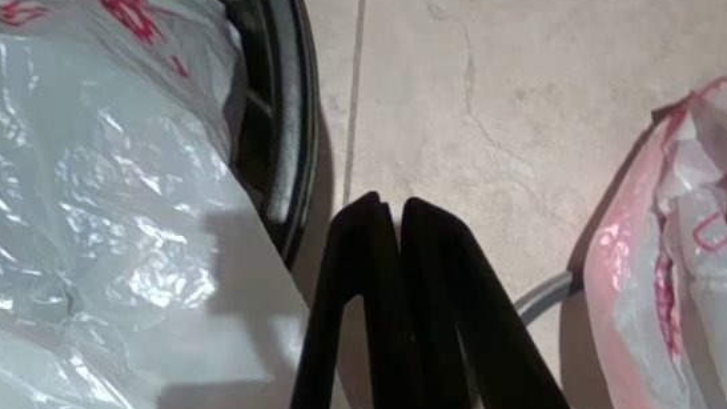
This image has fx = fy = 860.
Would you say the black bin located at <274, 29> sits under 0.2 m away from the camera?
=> nope
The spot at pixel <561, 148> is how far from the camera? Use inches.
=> 20.0 in
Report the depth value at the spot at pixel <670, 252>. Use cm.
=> 47.0 cm
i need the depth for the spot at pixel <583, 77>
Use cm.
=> 51.1 cm
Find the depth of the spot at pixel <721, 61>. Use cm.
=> 51.3 cm
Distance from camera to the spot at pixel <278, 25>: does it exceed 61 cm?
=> nope
